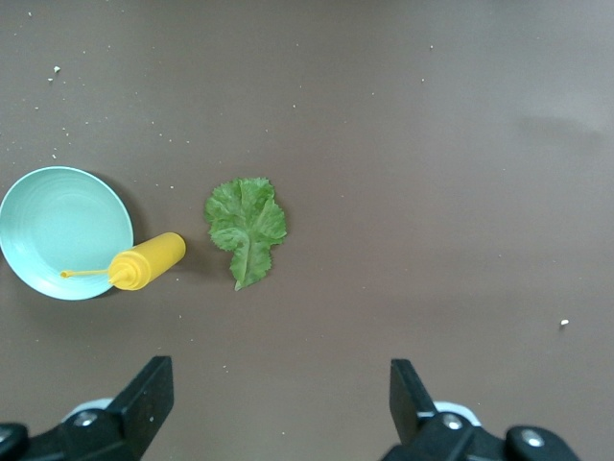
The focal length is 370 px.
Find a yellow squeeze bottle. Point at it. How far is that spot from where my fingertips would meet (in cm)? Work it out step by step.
Where the fingertips would meet: at (285, 367), depth ≈ 16.4 cm
Yellow squeeze bottle: at (148, 259), depth ≈ 43.7 cm
Ahead = object depth − fingertip depth = 43.7 − 16.4 = 27.3 cm
Right of the fingertips ≈ -18.0 cm
Down from the fingertips ≈ -2.7 cm
Total distance = √(ahead² + right² + down²) = √(27.3² + (-18.0)² + (-2.7)²) = 32.8 cm
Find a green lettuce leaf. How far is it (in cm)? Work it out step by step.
Pixel: (244, 215)
Opposite edges: (230, 182), (266, 273)
Span in the image = √((266 − 230)² + (273 − 182)²) = 98 px
Physical span ≈ 14.6 cm
Distance from the camera = focal length × physical span / span in the image = 370 × 14.6 / 98 = 55.1 cm
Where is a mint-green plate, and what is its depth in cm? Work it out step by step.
Pixel: (64, 221)
Opposite edges: (33, 287), (92, 176)
Span in the image = √((92 − 33)² + (287 − 176)²) = 126 px
Physical span ≈ 19.3 cm
Distance from the camera = focal length × physical span / span in the image = 370 × 19.3 / 126 = 56.7 cm
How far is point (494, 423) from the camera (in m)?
0.610
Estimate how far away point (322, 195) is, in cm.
55.2
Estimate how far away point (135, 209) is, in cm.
55.7
